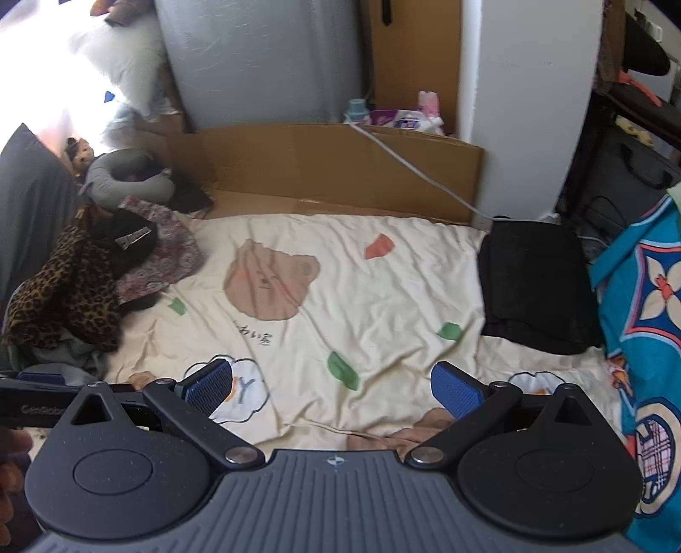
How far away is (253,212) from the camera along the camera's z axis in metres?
0.82

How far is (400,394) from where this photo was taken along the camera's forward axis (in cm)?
47.3

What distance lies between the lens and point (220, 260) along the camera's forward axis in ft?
2.28

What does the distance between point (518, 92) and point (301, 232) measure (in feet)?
1.84

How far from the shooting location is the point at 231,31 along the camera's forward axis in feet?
1.71

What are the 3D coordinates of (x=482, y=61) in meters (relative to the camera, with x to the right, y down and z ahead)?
(0.258, -0.405, 0.414)

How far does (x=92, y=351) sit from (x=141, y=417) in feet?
2.17

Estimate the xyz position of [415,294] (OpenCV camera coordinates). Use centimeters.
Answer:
(14.8, 1.0, 59.0)

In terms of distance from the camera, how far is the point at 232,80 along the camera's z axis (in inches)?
24.97

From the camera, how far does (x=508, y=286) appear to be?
0.54 m

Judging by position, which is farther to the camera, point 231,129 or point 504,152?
point 231,129

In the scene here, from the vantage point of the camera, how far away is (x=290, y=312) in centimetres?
59.7

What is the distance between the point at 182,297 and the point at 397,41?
0.85 meters

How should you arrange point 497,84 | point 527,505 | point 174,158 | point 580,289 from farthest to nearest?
point 174,158
point 580,289
point 497,84
point 527,505

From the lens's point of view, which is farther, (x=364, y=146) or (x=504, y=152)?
(x=364, y=146)

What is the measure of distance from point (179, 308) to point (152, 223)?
0.715 ft

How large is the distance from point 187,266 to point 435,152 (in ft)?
1.95

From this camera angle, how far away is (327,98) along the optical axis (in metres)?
0.67

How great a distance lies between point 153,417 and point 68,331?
66.9 centimetres

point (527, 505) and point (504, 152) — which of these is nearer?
point (527, 505)

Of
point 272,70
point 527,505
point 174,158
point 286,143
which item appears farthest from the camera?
point 174,158

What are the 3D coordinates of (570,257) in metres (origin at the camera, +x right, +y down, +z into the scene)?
(0.504, -0.066, 0.547)

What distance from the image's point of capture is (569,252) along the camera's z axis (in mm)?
554
